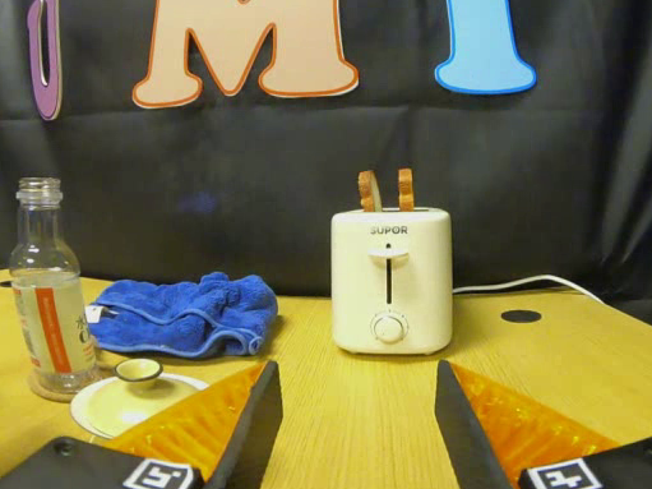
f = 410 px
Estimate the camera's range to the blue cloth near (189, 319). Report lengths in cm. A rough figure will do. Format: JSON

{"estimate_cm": 40}

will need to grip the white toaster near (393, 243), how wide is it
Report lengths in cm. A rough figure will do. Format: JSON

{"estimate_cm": 13}

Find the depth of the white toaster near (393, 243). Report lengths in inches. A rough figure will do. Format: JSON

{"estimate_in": 16}

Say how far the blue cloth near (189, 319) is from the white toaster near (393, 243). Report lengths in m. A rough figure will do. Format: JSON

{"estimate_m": 0.24}

